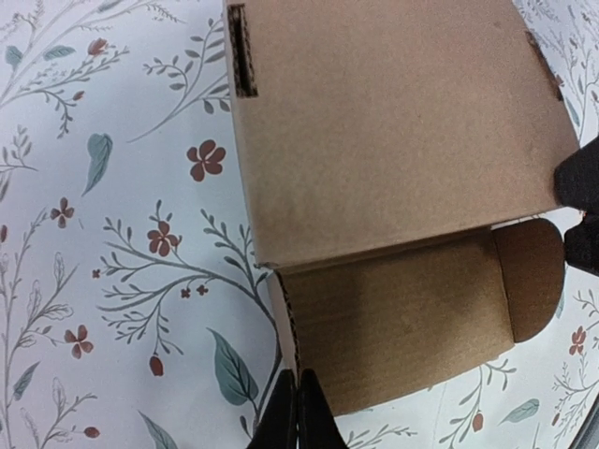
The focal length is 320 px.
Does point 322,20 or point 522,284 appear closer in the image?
point 322,20

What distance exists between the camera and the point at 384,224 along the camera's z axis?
64 millimetres

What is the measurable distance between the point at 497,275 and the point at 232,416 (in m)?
0.129

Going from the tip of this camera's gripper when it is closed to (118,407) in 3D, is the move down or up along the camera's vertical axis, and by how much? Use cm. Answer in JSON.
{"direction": "down", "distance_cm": 2.4}

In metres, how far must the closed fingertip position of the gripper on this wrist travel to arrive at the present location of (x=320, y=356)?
0.019

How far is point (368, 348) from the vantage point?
112mm

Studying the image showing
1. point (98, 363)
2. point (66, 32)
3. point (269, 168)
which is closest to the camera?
point (269, 168)

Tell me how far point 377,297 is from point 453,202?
0.059m

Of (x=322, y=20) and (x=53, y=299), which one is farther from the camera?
(x=53, y=299)

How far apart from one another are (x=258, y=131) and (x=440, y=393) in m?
0.130

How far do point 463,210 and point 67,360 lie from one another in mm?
152

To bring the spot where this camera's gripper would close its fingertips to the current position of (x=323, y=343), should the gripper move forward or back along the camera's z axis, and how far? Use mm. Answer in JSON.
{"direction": "forward", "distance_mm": 18}

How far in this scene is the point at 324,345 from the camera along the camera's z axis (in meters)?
0.111

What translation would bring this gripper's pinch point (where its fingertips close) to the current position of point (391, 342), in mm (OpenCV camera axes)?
(36, -5, 21)

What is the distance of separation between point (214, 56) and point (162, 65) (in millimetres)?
25

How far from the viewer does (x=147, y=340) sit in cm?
10.8

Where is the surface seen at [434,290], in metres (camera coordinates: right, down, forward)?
(0.056, 0.029, 0.119)

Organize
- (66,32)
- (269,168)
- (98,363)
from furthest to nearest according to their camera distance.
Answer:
(66,32)
(98,363)
(269,168)

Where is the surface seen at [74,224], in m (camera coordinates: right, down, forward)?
(-0.094, 0.002, 0.112)

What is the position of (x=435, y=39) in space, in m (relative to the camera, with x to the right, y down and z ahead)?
(0.040, -0.051, 0.076)

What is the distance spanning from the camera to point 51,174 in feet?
0.373

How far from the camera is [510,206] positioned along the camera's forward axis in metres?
0.071

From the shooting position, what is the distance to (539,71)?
0.262ft

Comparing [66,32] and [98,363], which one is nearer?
[98,363]

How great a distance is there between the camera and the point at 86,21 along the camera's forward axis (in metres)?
0.129

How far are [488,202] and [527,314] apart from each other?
82 mm

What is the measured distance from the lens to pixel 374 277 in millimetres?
118
